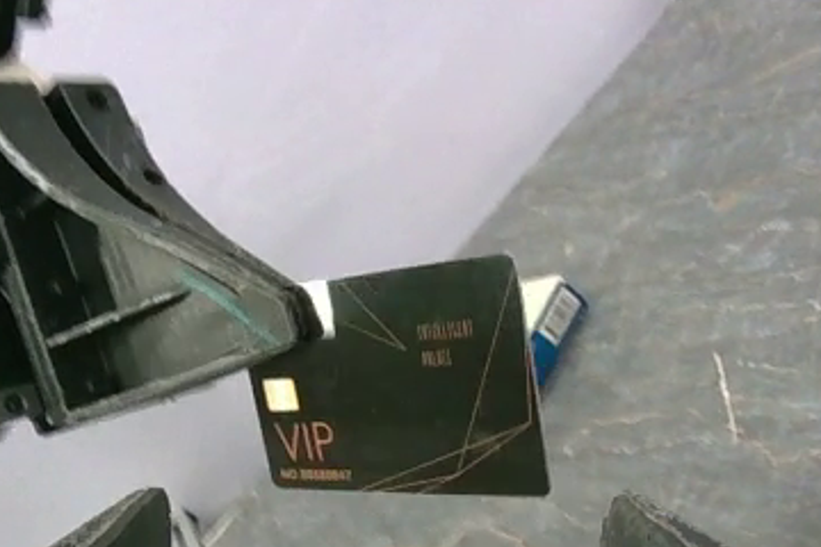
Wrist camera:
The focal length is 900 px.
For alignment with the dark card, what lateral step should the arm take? Right by 0.8 cm.
